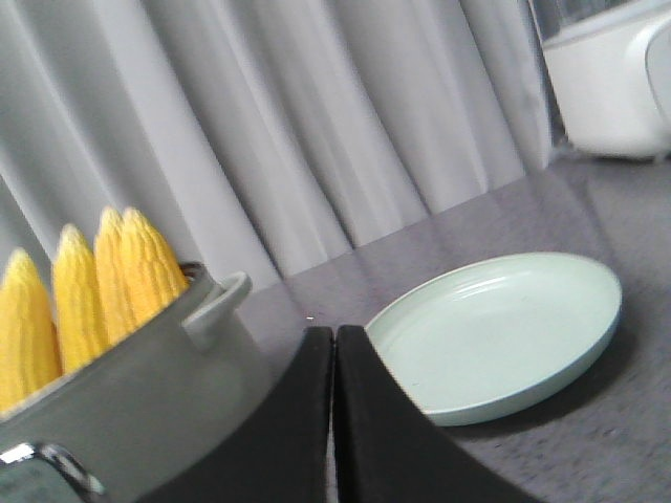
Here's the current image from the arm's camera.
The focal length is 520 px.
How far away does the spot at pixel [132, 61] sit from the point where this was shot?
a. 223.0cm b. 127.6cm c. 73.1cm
c
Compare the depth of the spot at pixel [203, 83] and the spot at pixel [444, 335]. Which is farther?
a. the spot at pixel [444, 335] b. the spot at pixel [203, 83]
b
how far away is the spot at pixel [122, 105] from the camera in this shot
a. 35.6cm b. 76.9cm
b
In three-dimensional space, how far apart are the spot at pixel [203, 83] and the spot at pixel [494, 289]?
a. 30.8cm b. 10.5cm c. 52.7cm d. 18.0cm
c
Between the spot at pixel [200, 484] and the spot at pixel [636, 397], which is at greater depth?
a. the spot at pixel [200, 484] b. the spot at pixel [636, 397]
b
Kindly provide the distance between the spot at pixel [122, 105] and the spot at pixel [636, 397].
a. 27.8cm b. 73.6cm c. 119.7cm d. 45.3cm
b
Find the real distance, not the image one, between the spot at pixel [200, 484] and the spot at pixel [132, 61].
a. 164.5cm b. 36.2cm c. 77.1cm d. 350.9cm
c
